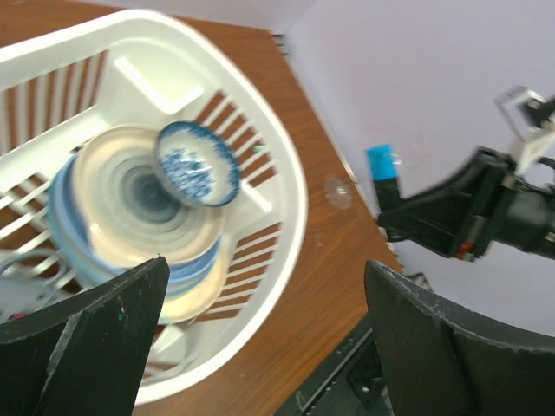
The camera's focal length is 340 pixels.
- depth of the spot at pixel (x=21, y=60)
- roughly 28.8 cm
- depth of the spot at pixel (x=182, y=284)
- roughly 38.2 cm
- depth of the spot at pixel (x=212, y=221)
- roughly 45.8 cm
- depth of the spot at pixel (x=460, y=214)
- roughly 31.4 cm
